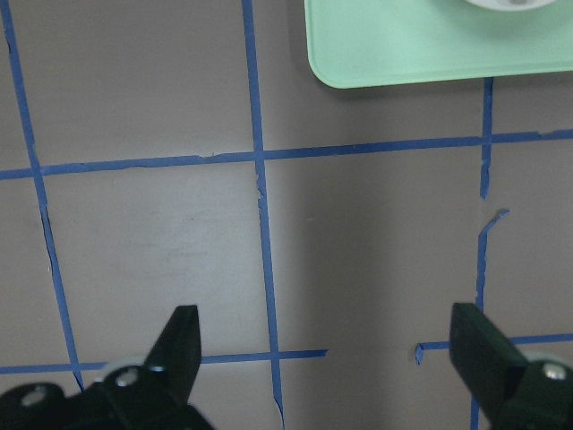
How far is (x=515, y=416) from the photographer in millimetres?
78

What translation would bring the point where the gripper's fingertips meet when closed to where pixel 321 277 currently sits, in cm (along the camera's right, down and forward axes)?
(2.0, 3.4, 31.7)

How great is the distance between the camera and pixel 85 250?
0.468 metres

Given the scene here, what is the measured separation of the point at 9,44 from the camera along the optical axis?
42.0 centimetres

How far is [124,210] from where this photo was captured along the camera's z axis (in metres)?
0.458

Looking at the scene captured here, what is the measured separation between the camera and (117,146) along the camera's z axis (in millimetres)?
443

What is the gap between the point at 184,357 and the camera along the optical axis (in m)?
0.125

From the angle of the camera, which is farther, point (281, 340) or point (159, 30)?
point (281, 340)

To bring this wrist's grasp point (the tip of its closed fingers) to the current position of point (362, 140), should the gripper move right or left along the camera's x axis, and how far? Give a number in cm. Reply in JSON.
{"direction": "right", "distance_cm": 6.1}

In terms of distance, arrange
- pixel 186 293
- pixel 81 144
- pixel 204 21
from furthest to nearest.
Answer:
pixel 186 293 > pixel 81 144 > pixel 204 21

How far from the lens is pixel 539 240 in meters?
0.466

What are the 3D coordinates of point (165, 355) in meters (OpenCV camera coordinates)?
(-0.034, 0.038, 0.111)

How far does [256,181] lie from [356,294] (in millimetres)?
173

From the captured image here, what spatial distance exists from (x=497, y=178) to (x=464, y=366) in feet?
1.210

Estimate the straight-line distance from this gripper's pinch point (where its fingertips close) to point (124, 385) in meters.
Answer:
0.081

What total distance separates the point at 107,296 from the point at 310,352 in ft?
0.801

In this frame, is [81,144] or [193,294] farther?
[193,294]

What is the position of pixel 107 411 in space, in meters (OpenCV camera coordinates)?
(-0.040, 0.043, 0.090)

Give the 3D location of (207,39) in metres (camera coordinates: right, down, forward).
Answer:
(-0.087, -0.174, 0.419)

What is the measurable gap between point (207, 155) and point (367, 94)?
17.9 centimetres

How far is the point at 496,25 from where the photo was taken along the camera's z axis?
41.4 cm

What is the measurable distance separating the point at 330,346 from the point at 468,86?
325mm

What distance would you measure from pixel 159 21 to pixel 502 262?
447 millimetres

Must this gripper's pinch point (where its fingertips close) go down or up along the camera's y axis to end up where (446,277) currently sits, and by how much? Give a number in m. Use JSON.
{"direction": "down", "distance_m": 0.034}

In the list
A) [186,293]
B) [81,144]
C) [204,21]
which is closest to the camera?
[204,21]

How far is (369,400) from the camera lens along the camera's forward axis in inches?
20.20

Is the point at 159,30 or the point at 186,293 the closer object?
the point at 159,30
